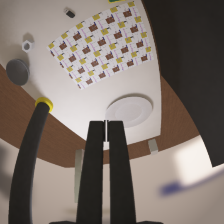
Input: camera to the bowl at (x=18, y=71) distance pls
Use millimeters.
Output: 264 mm
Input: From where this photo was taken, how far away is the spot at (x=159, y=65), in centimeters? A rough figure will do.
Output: 110 cm
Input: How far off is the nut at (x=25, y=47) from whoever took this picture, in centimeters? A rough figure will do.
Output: 21 cm
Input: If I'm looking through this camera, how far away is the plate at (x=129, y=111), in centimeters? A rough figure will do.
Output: 51 cm
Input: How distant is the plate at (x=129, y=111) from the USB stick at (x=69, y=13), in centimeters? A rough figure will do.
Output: 47 cm
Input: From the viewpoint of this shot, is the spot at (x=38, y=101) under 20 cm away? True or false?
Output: false
